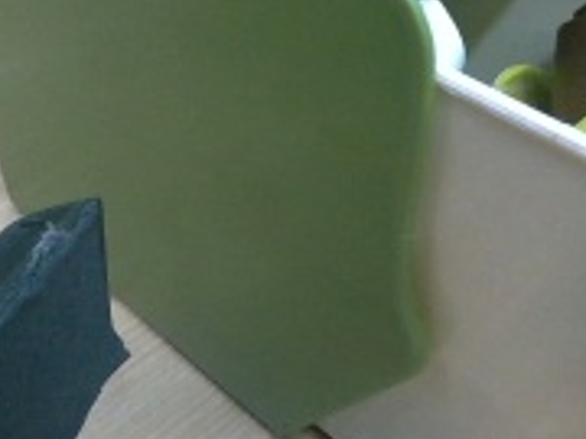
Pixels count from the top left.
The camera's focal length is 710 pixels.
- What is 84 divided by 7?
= It is 12.
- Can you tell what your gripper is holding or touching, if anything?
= I can't tell for sure, because no clear grip or contact is visible in this view.
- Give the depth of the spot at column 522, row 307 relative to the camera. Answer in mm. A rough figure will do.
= 88
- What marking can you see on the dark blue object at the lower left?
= It has a pale, scuffed-looking streak near its top.
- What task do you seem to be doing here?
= It isn't certain, but I may be handling a flat green item beside a white container.
